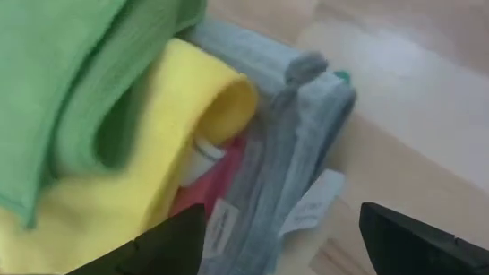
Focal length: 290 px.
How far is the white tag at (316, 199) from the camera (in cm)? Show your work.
Actual span ≈ 4.0 cm
Opposite edges: (295, 230), (337, 172)
Apparent span = √((337 - 295)² + (230 - 172)²) = 72 px
Depth = focal length · actual span / apparent span = 290 · 4.0 / 72 = 16.1 cm
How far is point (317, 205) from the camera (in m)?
0.154
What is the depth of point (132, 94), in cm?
10.5
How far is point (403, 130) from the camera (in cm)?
15.7
